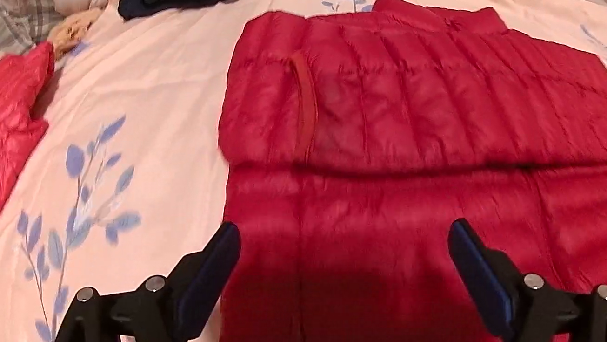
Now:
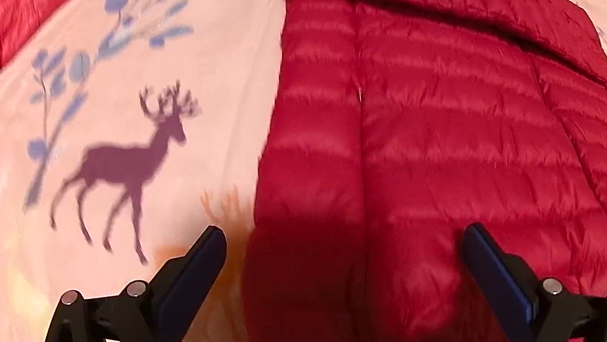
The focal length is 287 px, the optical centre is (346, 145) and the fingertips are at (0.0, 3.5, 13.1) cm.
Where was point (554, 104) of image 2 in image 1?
[560, 251]
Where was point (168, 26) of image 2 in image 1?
[119, 209]
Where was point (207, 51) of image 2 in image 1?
[156, 252]
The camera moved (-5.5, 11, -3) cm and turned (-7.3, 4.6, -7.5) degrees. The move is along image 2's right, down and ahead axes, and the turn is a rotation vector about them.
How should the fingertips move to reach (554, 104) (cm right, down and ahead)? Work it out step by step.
Same point in image 1: (560, 251)
Lens distortion: too large to triangulate
Depth by eye ≈ 20.3 cm
Right of the camera ≈ 18.5 cm
Down from the camera ≈ -3.7 cm
Offset = (right, down, depth) − fingertips = (18.5, -3.7, 20.3) − (0.0, 3.5, 13.1) = (18.5, -7.2, 7.2) cm
Between the fingers? no
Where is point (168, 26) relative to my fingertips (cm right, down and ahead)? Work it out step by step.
Same point in image 1: (119, 209)
Lens distortion: too large to triangulate
Depth by eye ≈ 20.0 cm
Right of the camera ≈ -15.6 cm
Down from the camera ≈ -10.4 cm
Offset = (right, down, depth) − fingertips = (-15.6, -10.4, 20.0) − (0.0, 3.5, 13.1) = (-15.6, -13.9, 6.9) cm
Between the fingers? no
